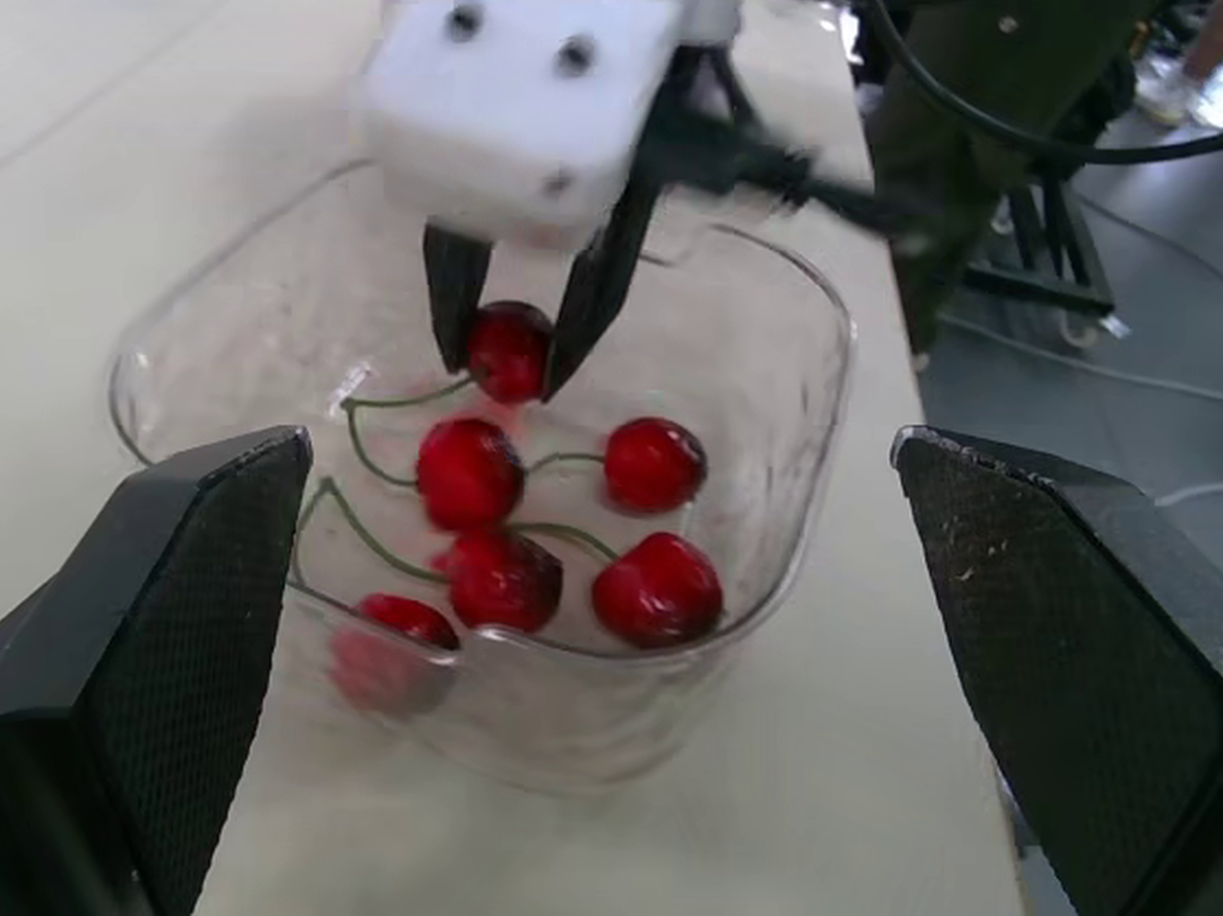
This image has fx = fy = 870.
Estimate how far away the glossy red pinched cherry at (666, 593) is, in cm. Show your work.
Physical span ≈ 3.0 cm
Opposite edges: (613, 633), (708, 562)
Span in the image = √((708 - 613)² + (633 - 562)²) = 119 px
Distance = focal length × physical span / span in the image = 870 × 3.0 / 119 = 21.9 cm
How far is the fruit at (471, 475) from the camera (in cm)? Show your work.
Physical span ≈ 2.9 cm
Opposite edges: (417, 475), (524, 475)
Span in the image = 524 - 417 = 107 px
Distance = focal length × physical span / span in the image = 870 × 2.9 / 107 = 23.6 cm
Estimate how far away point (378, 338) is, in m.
0.291
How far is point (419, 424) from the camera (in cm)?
26.6
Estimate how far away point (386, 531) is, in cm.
23.7
